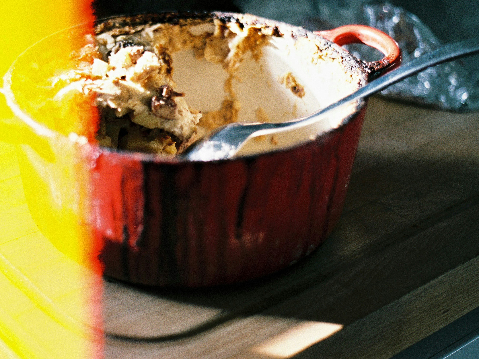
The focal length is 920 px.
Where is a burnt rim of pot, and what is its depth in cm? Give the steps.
Pixel: (177, 19)
Opposite edges: (4, 83), (367, 69)
Size in the image = sqrt((367 - 4)^2 + (83 - 69)^2) = 363 px
Real size: about 26.0 cm
Depth = focal length * real size / size in the image = 920 * 26.0 / 363 = 65.9 cm
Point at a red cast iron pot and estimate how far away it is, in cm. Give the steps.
Pixel: (198, 194)
Opposite edges: (25, 191), (357, 135)
Size in the image = sqrt((357 - 25)^2 + (191 - 135)^2) = 337 px
Real size: about 20.2 cm
Depth = focal length * real size / size in the image = 920 * 20.2 / 337 = 55.1 cm
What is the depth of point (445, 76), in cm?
81.6
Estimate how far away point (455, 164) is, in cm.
69.4
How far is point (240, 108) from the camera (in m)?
0.712
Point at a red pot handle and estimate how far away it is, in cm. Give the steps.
Pixel: (369, 40)
Opposite edges: (315, 31), (401, 61)
Size in the image = sqrt((401 - 315)^2 + (61 - 31)^2) = 91 px
Real size: about 6.5 cm
Depth = focal length * real size / size in the image = 920 * 6.5 / 91 = 65.7 cm
